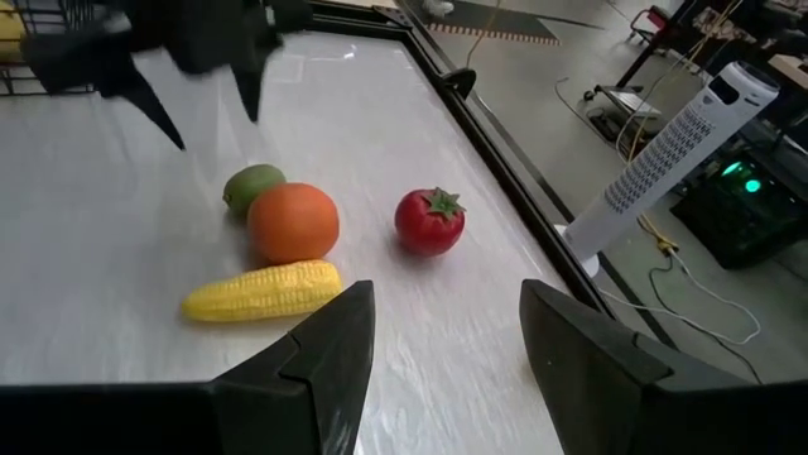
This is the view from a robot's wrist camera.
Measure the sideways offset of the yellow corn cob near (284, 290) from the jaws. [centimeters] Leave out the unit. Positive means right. -10.8
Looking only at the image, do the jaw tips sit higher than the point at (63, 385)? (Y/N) Y
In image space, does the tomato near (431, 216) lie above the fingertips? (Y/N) Y
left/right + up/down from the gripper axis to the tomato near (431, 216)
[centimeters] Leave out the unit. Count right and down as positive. 0.9, 7.4
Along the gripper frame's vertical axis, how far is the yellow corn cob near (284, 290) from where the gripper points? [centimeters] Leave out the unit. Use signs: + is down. 9.9
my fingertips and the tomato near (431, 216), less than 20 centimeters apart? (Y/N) N
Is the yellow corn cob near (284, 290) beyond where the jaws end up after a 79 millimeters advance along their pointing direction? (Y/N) Y
